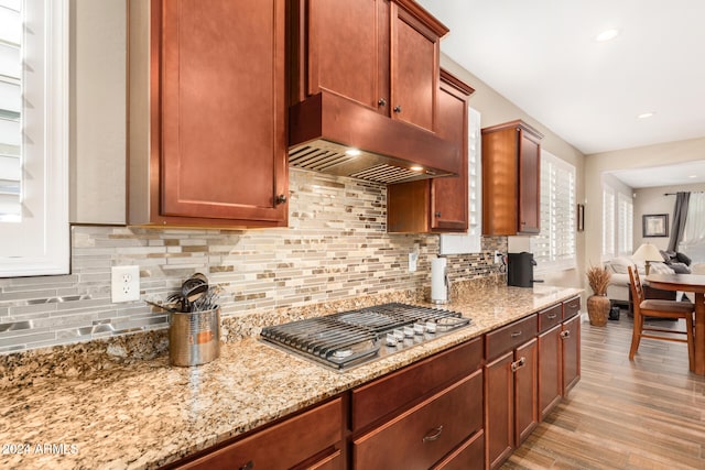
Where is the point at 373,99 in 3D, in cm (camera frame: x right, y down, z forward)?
(9, -59, 156)

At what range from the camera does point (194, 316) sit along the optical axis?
1.18 meters

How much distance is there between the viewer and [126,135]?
1.21 m

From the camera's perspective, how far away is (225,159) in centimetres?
115

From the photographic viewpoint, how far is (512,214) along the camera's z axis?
2.94 m

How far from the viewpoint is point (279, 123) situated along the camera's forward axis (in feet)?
4.24

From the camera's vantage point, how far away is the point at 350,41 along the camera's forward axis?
4.86ft

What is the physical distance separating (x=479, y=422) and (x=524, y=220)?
182 centimetres

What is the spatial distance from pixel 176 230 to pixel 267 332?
1.76 ft

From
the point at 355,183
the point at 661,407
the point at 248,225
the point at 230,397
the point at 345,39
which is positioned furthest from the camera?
the point at 661,407

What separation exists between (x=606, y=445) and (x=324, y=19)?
2880 millimetres

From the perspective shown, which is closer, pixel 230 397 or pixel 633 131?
pixel 230 397

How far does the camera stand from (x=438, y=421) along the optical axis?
1462 mm

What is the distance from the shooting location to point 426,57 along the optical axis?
1.85 m

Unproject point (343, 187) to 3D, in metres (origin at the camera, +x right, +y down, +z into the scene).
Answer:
(-0.05, -0.26, 1.99)

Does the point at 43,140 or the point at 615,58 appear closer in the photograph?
the point at 43,140

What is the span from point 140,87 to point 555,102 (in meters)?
4.05

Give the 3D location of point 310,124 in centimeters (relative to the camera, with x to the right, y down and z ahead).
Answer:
(-15, -39, 126)

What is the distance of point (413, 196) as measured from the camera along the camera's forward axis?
7.06 ft

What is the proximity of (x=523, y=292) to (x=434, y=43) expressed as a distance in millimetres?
1994

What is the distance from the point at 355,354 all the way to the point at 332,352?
0.26ft

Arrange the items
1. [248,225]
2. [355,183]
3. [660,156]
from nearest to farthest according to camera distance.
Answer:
1. [248,225]
2. [355,183]
3. [660,156]

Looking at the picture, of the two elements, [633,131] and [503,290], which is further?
[633,131]
